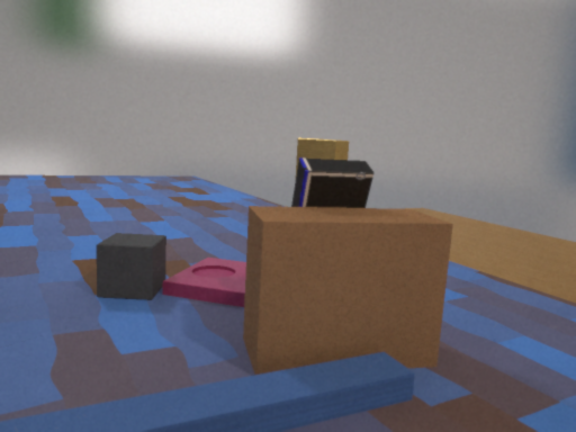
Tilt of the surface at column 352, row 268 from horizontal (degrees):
90
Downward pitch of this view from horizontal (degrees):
10
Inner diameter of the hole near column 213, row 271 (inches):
1.4
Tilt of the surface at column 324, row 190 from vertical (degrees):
22
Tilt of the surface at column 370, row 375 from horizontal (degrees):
0
